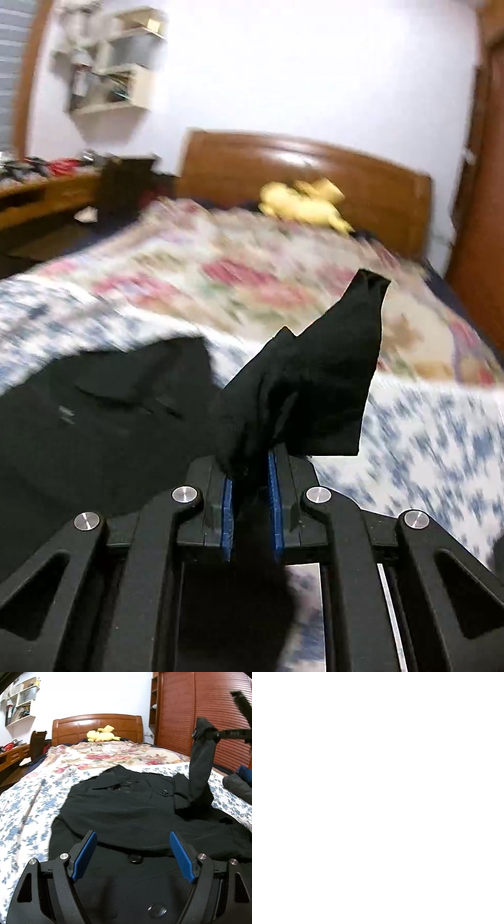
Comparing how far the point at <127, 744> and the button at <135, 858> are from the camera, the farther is the point at <127, 744>.
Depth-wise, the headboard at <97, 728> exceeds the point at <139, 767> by 32 in.
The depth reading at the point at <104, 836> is 8 in.
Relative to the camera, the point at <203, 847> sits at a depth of 6 in.
